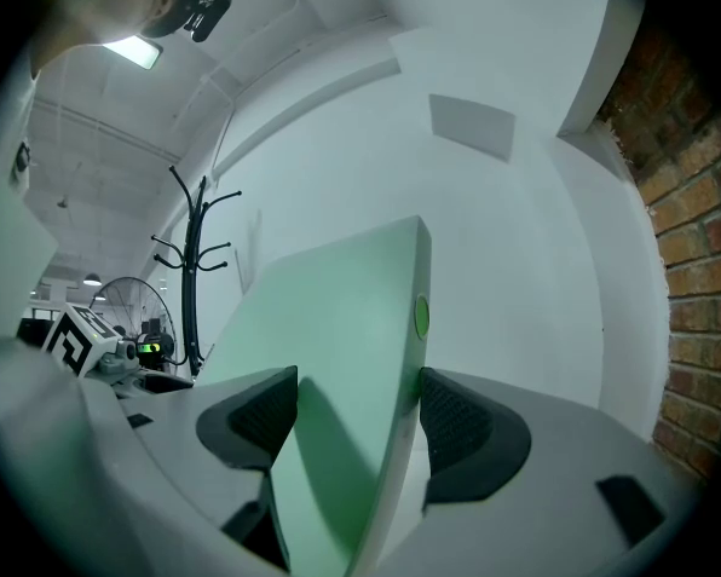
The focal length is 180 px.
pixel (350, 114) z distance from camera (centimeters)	56.2
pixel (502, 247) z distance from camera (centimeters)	36.1
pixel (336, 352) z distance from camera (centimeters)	10.0
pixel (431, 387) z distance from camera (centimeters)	7.8
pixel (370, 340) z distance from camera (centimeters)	9.7
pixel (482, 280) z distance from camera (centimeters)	37.8
